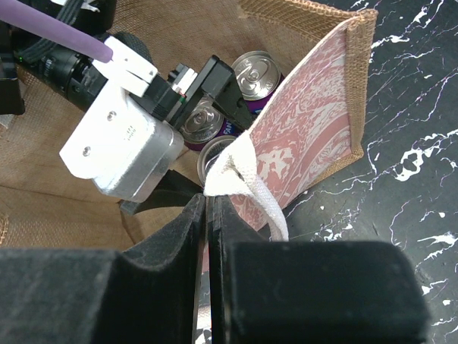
how far ahead of the gripper tips is the purple can located at <258, 76> along its axis
[A] 92 millimeters [B] 172 millimeters
[B]
In gripper-forward terms, how far away is the canvas bag located at <188, 20> from the tips?
[A] 628 millimeters [B] 326 millimeters [C] 1209 millimeters [D] 169 millimeters
[D]
sideways move needed to align with the purple can located at <258, 76>?
[A] left 45 millimeters [B] right 45 millimeters
[B]
need to line the fingers up with the canvas bag located at <188, 20>, which way, left or right?
[A] left [B] right
[A]
